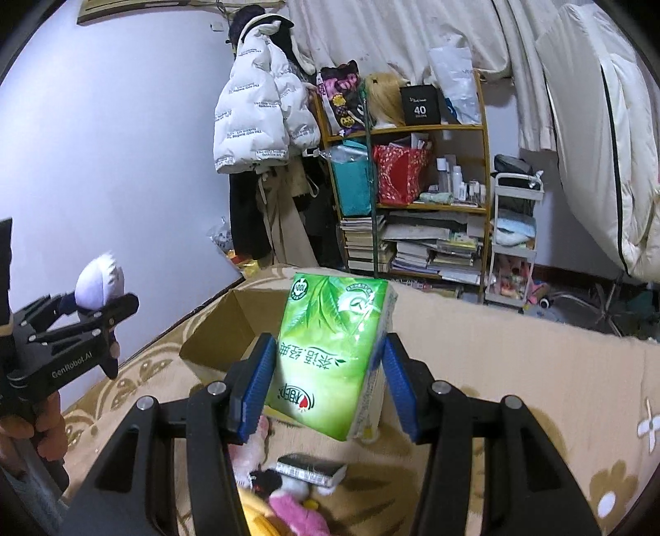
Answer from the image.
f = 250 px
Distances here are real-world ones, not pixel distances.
* **distance between the point at (447, 78) and the point at (246, 178):** 95 centimetres.
* **range the point at (488, 213) to the point at (285, 165):** 92 centimetres.
* **depth to the point at (246, 178):** 107 centimetres.
